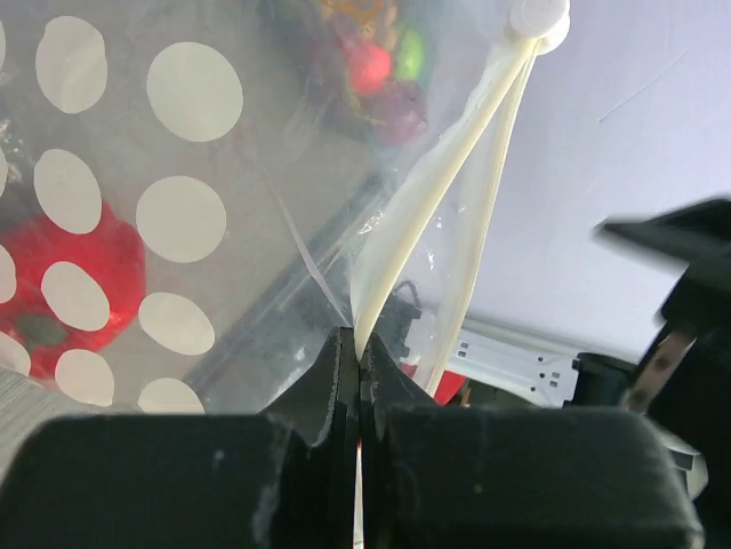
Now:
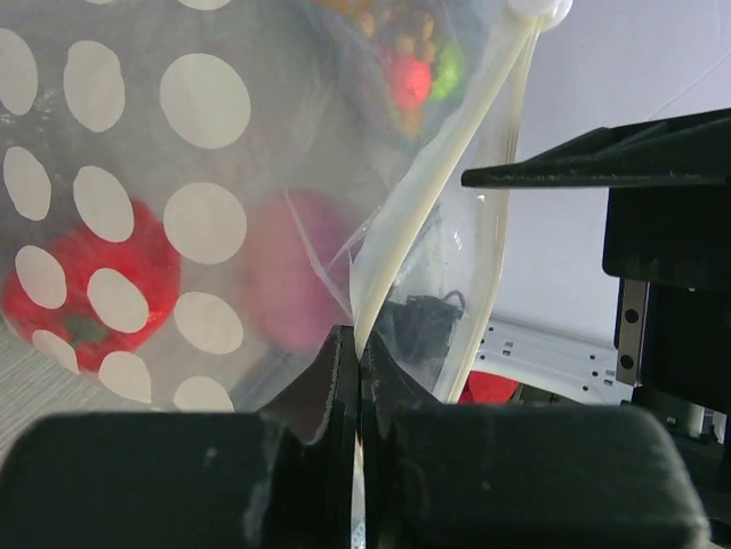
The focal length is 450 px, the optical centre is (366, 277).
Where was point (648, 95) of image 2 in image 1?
[600, 97]
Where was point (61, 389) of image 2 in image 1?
out of view
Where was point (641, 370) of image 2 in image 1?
moved
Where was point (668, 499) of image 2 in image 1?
on the gripper
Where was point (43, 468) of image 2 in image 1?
on the gripper
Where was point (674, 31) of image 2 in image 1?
[626, 36]
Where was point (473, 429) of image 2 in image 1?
on the gripper
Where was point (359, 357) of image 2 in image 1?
on the gripper
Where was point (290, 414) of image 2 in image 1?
on the gripper
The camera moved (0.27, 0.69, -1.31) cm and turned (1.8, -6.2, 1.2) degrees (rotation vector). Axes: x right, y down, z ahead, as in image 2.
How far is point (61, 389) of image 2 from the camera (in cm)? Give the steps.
Same point in image 1: out of view, so can't triangulate
Depth by eye ≈ 28.9 cm
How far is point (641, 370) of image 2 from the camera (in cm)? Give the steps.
Same point in image 1: it moved, so can't triangulate
Depth by eye ≈ 18.8 cm
